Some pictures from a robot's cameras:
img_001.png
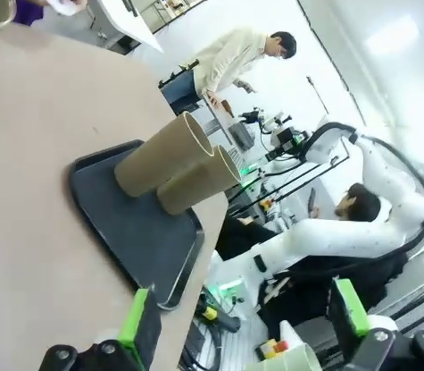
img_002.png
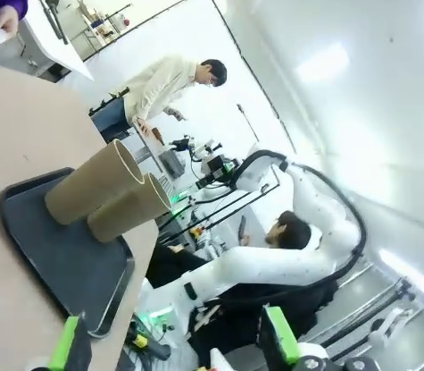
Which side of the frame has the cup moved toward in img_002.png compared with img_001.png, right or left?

Left

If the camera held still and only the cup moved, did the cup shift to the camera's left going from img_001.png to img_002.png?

Yes

